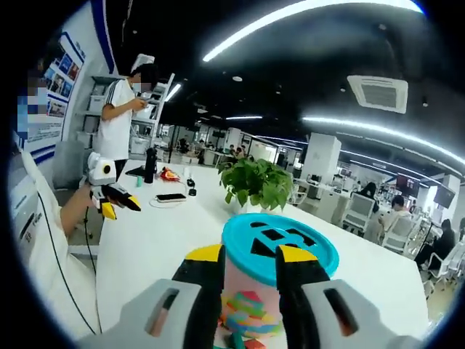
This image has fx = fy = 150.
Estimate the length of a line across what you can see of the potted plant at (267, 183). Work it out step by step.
Physical span ≈ 33.0 cm
Edge pixels: (224, 186), (291, 182)
Apparent span = √((291 − 224)² + (186 − 182)²) = 67 px
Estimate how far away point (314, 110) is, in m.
3.502
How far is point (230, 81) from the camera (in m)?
3.254
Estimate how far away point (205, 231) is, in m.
0.547
